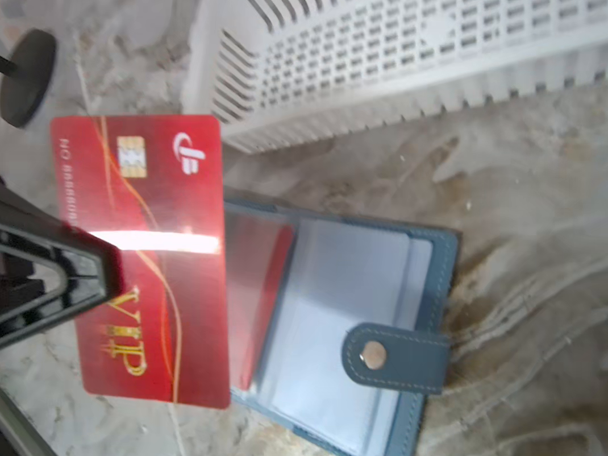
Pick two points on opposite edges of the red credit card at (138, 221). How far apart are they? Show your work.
Physical size ≈ 8.5 cm
Opposite edges: (135, 116), (144, 398)
Size in the image = √((144 − 135)² + (398 − 116)²) = 282 px
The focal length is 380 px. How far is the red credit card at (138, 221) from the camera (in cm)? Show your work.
Depth = focal length × physical size / size in the image = 380 × 8.5 / 282 = 11.5 cm
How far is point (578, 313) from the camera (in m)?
0.140
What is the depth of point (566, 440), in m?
0.135
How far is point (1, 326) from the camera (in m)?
0.123
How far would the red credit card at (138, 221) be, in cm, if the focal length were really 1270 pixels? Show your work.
Depth = focal length × physical size / size in the image = 1270 × 8.5 / 282 = 38.3 cm
